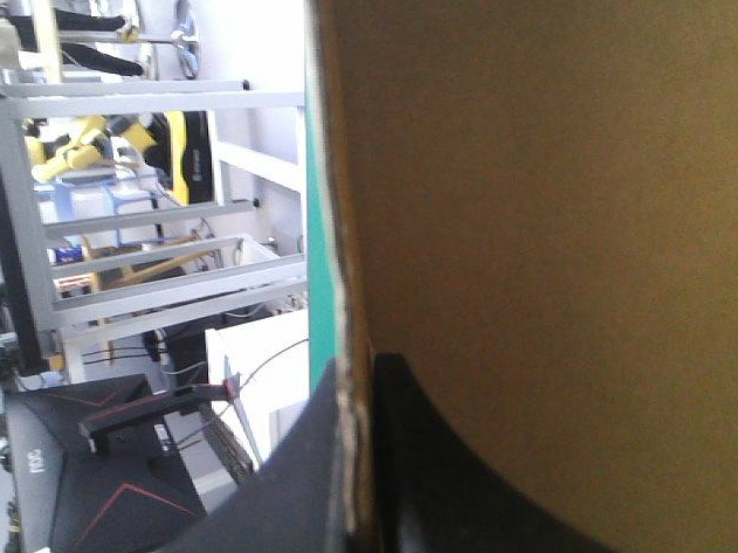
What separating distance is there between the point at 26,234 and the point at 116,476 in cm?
73.3

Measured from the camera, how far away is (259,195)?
303.3 centimetres

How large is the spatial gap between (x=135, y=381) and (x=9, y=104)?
2.695 feet

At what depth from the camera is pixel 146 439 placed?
1465 mm

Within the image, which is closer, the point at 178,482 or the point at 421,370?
the point at 421,370

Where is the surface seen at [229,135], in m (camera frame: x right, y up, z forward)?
(-0.759, 0.773, 3.116)

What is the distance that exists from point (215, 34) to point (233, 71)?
0.250m

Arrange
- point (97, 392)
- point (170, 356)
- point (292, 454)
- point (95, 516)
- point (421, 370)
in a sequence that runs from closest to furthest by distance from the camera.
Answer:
point (292, 454) → point (421, 370) → point (95, 516) → point (97, 392) → point (170, 356)

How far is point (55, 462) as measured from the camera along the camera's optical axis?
1.407m

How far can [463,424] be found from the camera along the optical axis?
0.603 ft

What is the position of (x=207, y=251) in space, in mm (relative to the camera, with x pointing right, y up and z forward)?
(-953, 146, 3408)

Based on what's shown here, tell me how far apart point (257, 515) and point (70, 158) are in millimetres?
3874

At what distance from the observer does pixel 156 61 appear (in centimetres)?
351.3

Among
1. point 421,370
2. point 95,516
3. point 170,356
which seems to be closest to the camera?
point 421,370

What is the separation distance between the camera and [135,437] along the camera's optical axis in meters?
1.468

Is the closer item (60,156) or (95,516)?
(95,516)

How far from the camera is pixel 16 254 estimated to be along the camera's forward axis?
5.244ft

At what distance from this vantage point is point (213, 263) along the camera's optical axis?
11.808 ft

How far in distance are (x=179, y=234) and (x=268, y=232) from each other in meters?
0.995

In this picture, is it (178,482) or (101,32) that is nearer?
(178,482)

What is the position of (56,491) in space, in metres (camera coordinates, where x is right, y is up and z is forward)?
(-0.703, -0.484, 1.335)

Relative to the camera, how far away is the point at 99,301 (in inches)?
69.67

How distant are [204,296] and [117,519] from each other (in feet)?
2.658
